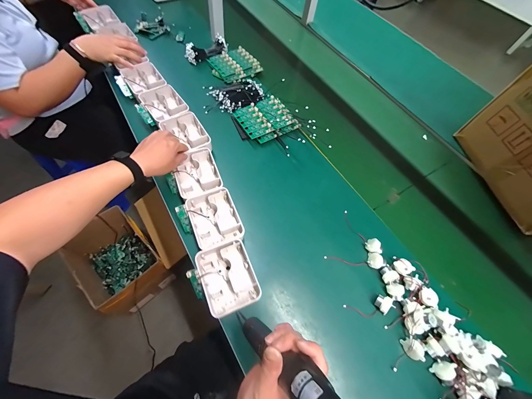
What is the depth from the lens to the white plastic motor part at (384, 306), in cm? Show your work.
Edges: (378, 296), (390, 308)
Real span across the line of sight ≈ 3.6 cm
Span in the image = sqrt((390 - 378)^2 + (308 - 296)^2) = 17 px
Focal length ≈ 230 px
Depth = focal length * real span / span in the image = 230 * 3.6 / 17 = 48.7 cm
